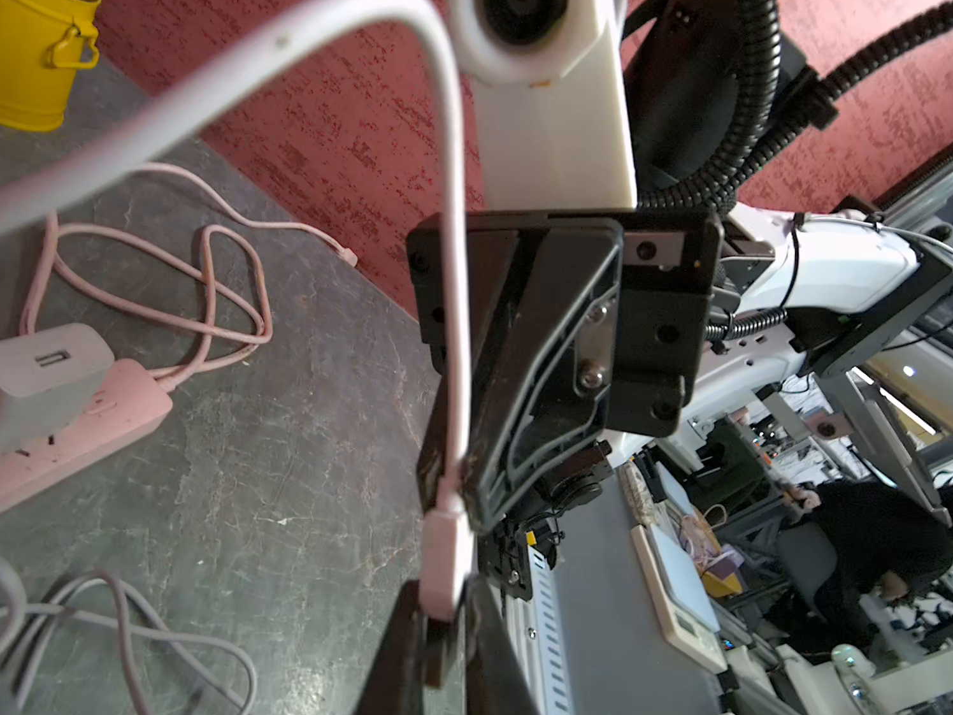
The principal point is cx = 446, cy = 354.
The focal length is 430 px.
What would the coordinates of the pale charger be in the camera's reference frame (x forward, y right, z down), in inches?
[7.3, -7.1, 0.5]
so where's the white plug relative to the camera? x, y, z please, in inches, axes x forward, y right, z down.
[3.4, 0.0, 1.5]
In inches, what are the coordinates of the pink power strip in a camera-aligned frame (x forward, y right, z down) whose origin is the gripper's fingertip point?
[6.5, -7.8, -0.9]
